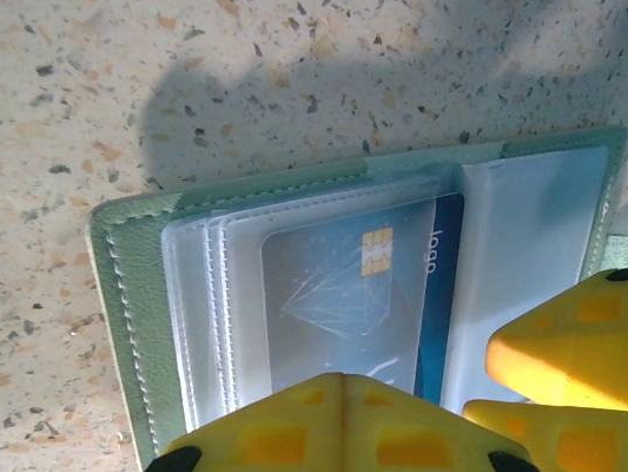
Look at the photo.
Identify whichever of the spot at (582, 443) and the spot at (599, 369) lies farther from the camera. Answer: The spot at (599, 369)
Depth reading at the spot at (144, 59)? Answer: 0.079 m
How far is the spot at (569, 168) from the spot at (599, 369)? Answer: 0.063 m
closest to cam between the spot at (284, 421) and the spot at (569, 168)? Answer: The spot at (284, 421)
